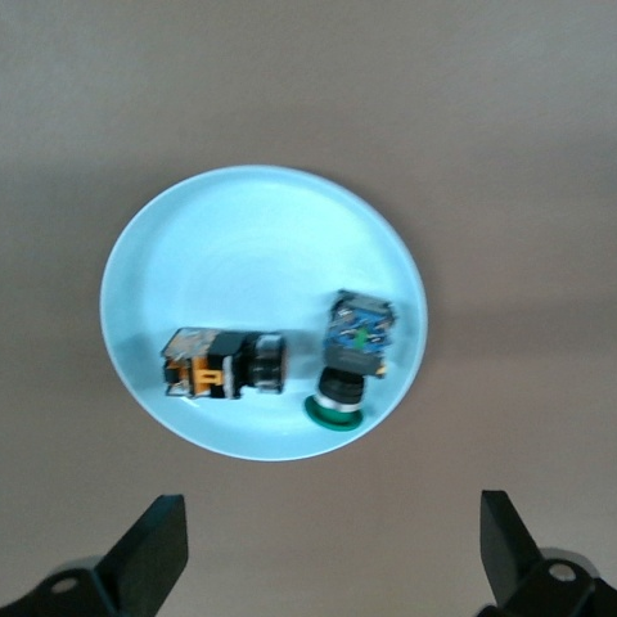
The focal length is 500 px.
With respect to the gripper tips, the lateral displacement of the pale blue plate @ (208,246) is 3.2 inches left.
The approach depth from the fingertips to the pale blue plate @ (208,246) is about 5.1 inches.
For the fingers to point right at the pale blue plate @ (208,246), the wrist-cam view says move up.
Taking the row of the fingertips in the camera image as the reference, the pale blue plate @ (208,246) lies above it.
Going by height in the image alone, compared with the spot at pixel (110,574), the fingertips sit higher.
